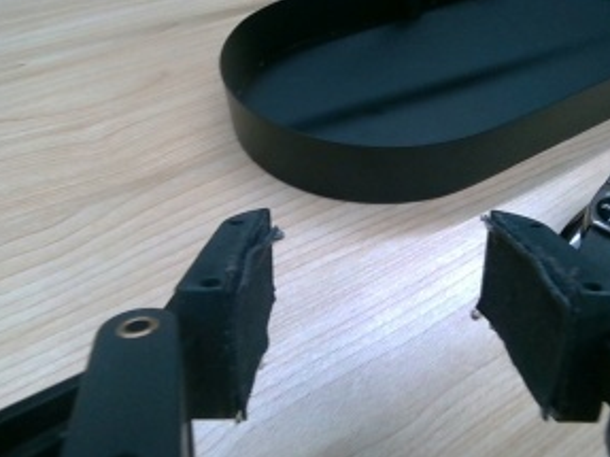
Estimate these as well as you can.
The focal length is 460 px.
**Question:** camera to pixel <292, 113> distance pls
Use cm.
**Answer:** 23.6 cm, roughly.

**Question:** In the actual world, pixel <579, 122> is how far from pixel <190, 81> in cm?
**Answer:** Around 20.5 cm, point to point.

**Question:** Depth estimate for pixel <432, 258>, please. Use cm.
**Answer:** I'd say 17.3 cm.

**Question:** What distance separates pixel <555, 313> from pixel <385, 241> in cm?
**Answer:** About 11.0 cm apart.

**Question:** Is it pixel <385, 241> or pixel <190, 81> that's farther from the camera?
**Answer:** Pixel <190, 81> is deeper.

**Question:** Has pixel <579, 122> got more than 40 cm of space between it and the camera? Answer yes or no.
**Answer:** No.

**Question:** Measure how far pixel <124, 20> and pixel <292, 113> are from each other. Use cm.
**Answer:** It's about 17.0 cm.

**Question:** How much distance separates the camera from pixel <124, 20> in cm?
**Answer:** About 32.4 cm.

